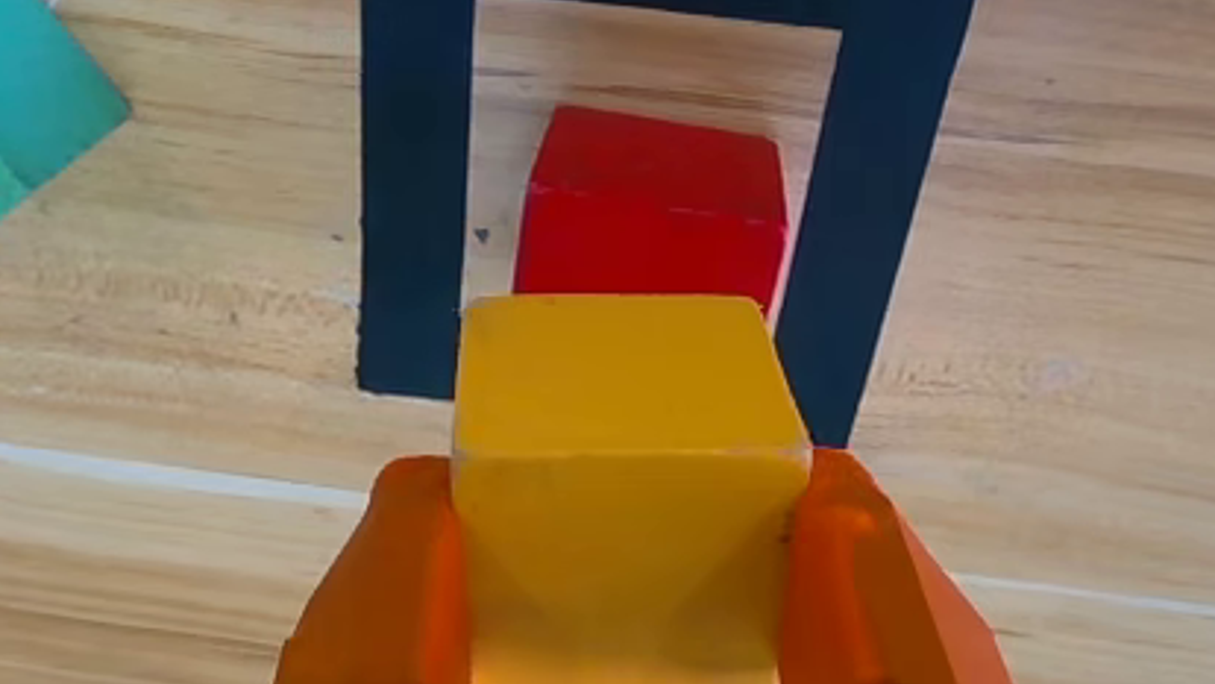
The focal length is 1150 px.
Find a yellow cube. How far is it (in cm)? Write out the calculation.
Location: (635, 453)
Edges: (456, 510), (790, 510)
Apparent size = 790 - 456 = 334 px
Physical size ~ 3.8 cm
Distance = focal length * physical size / apparent size = 1150 * 3.8 / 334 = 13.1 cm
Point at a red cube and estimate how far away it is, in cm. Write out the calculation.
Location: (641, 204)
Edges: (527, 197), (784, 219)
Apparent size = sqrt((784 - 527)**2 + (219 - 197)**2) = 258 px
Physical size ~ 3.8 cm
Distance = focal length * physical size / apparent size = 1150 * 3.8 / 258 = 16.9 cm
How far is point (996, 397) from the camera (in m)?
0.227
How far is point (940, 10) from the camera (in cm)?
18.9
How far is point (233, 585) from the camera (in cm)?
27.3
